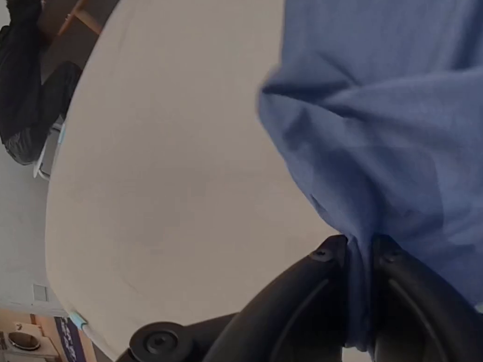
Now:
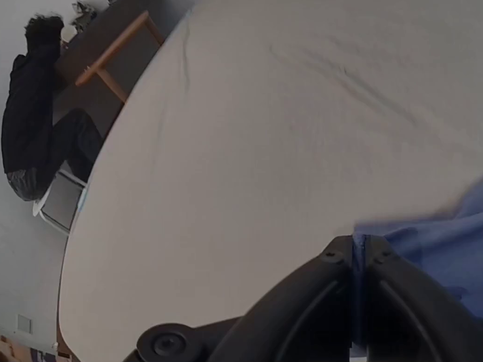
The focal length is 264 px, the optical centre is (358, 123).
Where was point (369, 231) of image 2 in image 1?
[296, 73]
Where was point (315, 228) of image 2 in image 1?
[239, 81]
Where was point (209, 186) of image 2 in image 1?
[153, 69]
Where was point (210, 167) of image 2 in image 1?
[157, 53]
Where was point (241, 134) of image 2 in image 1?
[189, 13]
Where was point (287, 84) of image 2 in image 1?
out of view
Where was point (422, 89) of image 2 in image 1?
out of view
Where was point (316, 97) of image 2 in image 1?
out of view
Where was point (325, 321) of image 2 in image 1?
on the gripper
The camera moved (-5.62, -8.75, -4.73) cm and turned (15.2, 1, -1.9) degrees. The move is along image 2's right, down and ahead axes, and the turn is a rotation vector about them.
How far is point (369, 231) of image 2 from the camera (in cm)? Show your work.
In image 1: (296, 73)
Lens distortion: too large to triangulate
Estimated depth ≈ 23.1 cm
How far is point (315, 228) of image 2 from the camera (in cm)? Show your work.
In image 1: (239, 81)
Lens distortion: too large to triangulate
Estimated depth ≈ 24.4 cm
